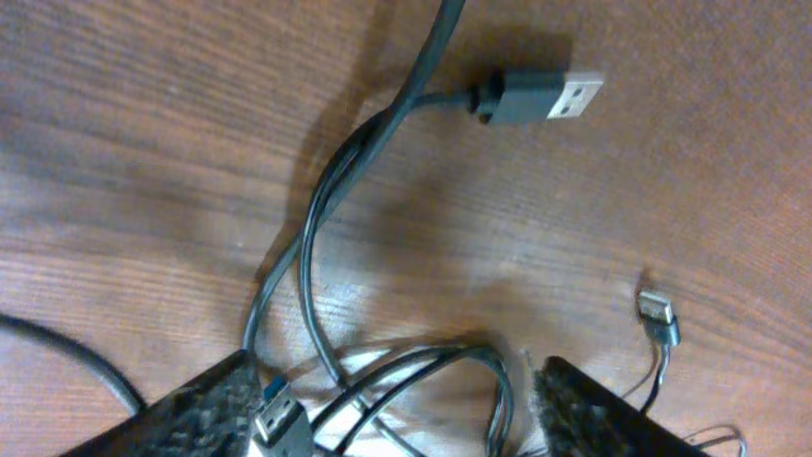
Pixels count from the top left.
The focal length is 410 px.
The plug @ x=525, y=95 appears at a camera distance of 10 centimetres.
